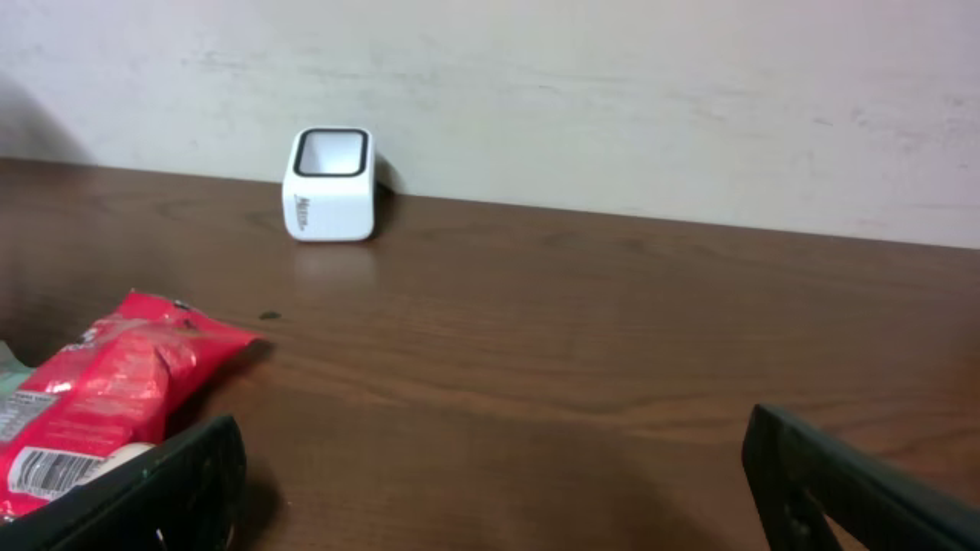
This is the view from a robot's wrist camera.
Prompt: If a grasp were aimed at the exact centre of this view, on which side of the gripper would the red stick packet near column 97, row 398 be, right or left? Answer in JSON.
Response: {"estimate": "left"}

Prompt: If the photo were flipped horizontally, which side would the black barcode be on, right or left? Answer in JSON.
Response: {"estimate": "right"}

